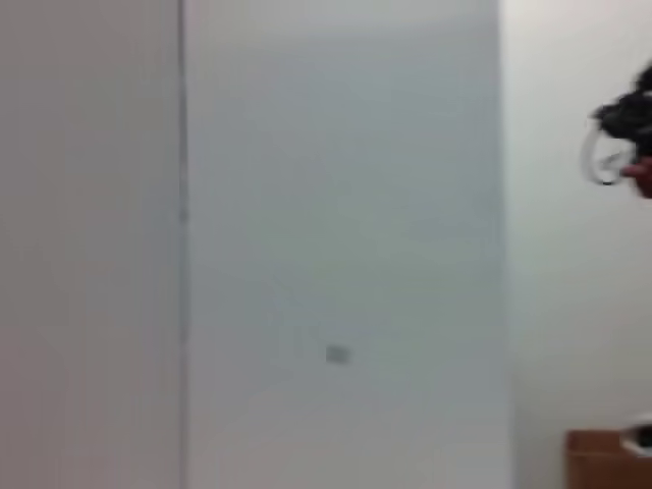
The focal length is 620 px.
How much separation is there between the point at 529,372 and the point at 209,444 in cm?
190.2

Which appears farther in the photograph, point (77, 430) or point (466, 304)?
point (466, 304)

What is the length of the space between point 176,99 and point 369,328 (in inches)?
15.04

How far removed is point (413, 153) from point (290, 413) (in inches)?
13.88

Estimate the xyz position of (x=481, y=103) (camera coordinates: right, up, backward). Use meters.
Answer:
(0.191, 0.170, -0.736)

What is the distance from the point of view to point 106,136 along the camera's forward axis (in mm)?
655

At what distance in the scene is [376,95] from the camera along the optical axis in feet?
2.49

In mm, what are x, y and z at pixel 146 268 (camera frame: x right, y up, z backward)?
(-201, -24, -724)

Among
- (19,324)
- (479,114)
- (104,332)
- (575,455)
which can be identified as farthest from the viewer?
(575,455)

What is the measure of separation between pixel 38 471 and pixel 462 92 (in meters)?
0.59

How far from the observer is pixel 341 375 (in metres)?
0.76

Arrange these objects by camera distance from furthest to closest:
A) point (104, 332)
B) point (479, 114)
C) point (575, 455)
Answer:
point (575, 455), point (479, 114), point (104, 332)

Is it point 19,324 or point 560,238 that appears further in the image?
point 560,238

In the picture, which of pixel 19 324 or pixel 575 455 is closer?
pixel 19 324

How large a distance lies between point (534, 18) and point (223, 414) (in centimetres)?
212.2

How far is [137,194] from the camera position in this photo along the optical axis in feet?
2.32

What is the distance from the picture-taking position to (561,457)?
2389 mm

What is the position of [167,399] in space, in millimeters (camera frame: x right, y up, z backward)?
(-186, -187, -766)

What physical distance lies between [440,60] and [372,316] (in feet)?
1.04

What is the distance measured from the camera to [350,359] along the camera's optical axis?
2.493ft

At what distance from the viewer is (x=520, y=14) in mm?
2373

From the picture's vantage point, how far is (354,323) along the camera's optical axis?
0.76m

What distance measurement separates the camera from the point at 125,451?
2.228 ft
